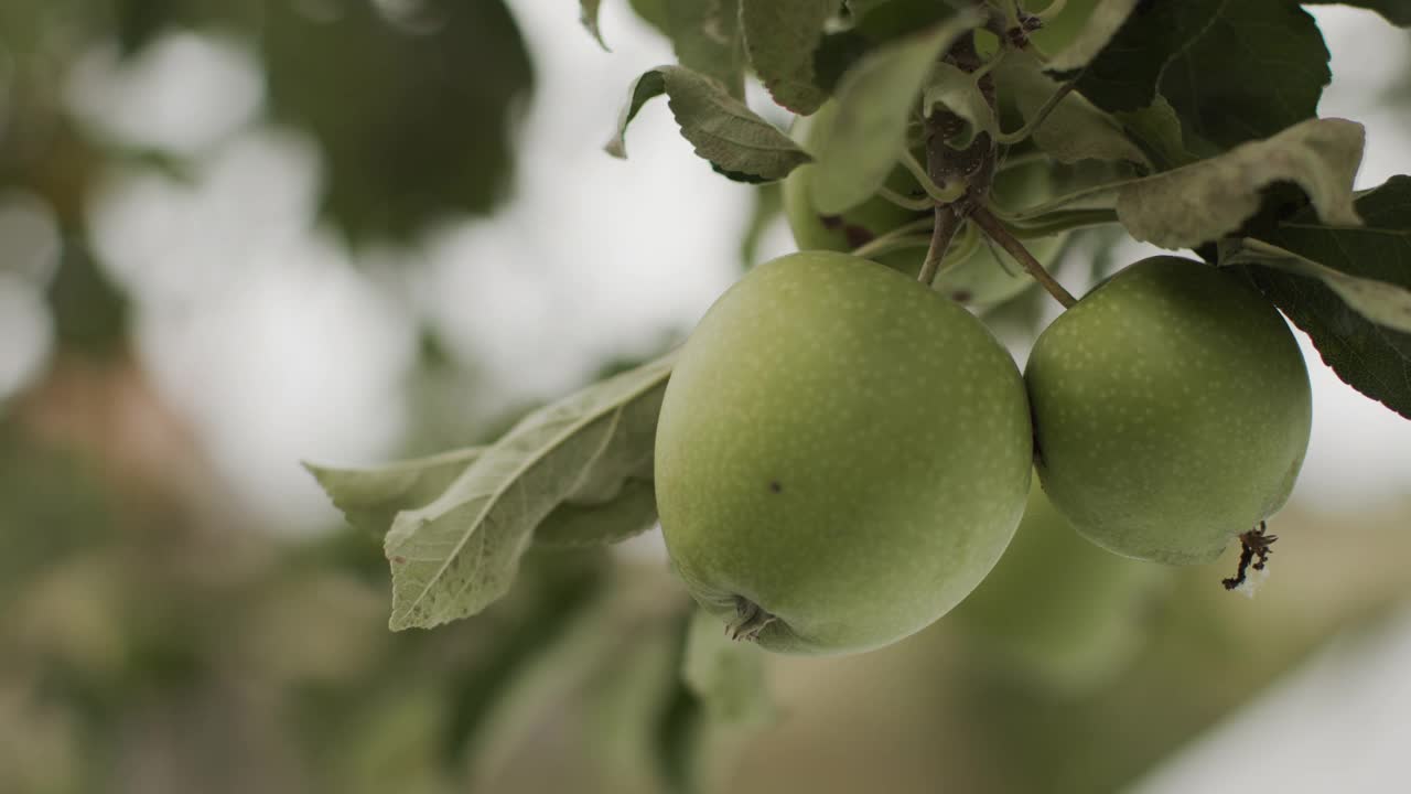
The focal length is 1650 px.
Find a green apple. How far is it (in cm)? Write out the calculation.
Location: (838, 455)
Edges: (794, 650), (881, 266)
Apparent span = sqrt((881 - 794)**2 + (650 - 266)**2) = 394 px
Actual span ~ 6.2 cm
Depth = focal length * actual span / apparent span = 1650 * 6.2 / 394 = 26.0 cm
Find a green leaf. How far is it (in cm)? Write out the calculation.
Location: (519, 495)
Edges: (392, 604), (669, 367)
Apparent span = sqrt((669 - 392)**2 + (604 - 367)**2) = 365 px
Actual span ~ 6.7 cm
Depth = focal length * actual span / apparent span = 1650 * 6.7 / 365 = 30.3 cm
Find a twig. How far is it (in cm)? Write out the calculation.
Location: (1021, 255)
Edges: (976, 210), (1073, 304)
Apparent span = sqrt((1073 - 976)**2 + (304 - 210)**2) = 135 px
Actual span ~ 2.3 cm
Depth = focal length * actual span / apparent span = 1650 * 2.3 / 135 = 28.1 cm
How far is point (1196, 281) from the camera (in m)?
0.266
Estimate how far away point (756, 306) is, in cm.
26.8
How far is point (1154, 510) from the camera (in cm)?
26.4
